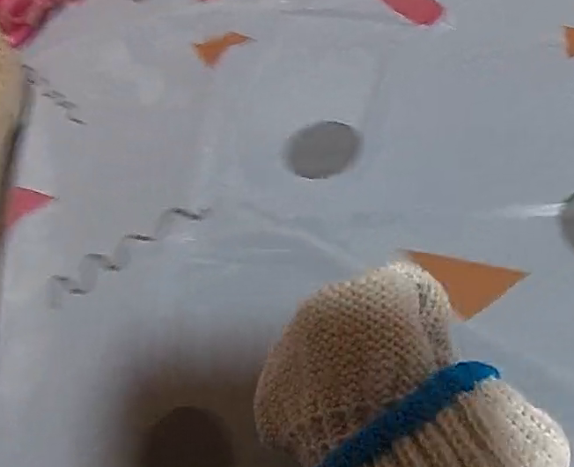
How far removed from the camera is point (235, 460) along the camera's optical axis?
0.464 ft

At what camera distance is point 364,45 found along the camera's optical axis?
225mm

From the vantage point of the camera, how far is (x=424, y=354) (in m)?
0.086

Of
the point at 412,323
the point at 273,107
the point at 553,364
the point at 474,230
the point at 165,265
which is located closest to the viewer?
the point at 412,323

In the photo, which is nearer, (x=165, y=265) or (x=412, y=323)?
(x=412, y=323)

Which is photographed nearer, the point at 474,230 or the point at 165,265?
the point at 474,230

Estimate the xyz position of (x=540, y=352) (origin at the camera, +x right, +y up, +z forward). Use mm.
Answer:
(70, -31, 135)

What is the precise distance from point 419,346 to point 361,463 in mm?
22

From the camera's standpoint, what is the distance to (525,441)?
0.075m

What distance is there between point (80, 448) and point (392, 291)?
12.2cm

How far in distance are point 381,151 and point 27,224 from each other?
0.497 ft

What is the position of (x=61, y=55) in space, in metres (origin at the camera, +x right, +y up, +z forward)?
(-0.137, 0.110, 0.293)

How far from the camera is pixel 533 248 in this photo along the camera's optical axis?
154 millimetres

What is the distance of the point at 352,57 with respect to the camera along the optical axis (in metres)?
0.222

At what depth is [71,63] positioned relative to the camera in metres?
0.284

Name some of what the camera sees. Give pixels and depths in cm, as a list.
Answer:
- patterned tablecloth (509, 99): 19.0 cm

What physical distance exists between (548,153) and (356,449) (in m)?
0.136

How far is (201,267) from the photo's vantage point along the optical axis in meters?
0.181
